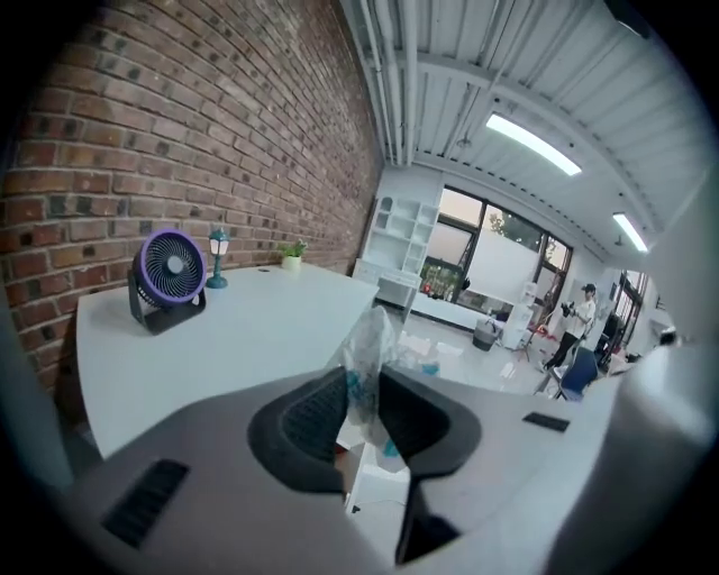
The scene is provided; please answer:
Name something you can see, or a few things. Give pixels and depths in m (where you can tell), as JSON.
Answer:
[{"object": "purple fan", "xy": [170, 273]}, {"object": "tabletop", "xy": [237, 338], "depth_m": 0.303}, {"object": "brick wall", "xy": [192, 125]}]

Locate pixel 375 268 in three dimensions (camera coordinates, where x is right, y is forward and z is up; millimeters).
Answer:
(201, 2411, 255)

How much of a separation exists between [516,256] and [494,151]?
2.16 metres

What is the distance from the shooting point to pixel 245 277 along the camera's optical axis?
2.006 ft

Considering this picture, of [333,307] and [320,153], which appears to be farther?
[320,153]

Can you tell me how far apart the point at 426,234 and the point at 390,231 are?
0.58 m

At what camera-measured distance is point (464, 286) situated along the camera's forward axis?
306.4cm

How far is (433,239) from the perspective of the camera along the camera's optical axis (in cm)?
305.0

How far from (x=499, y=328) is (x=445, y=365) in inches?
52.71

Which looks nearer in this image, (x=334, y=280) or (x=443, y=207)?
(x=334, y=280)

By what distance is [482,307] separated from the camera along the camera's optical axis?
309.5 centimetres

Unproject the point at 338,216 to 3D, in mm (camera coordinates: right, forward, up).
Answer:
(-232, 1622, 712)

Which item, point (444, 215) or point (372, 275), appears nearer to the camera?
point (372, 275)

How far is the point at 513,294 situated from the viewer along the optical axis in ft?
9.55

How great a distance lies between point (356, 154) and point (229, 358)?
6.304 ft

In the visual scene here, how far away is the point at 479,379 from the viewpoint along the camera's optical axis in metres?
1.56

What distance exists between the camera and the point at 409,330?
7.798 ft

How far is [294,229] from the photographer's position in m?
1.03
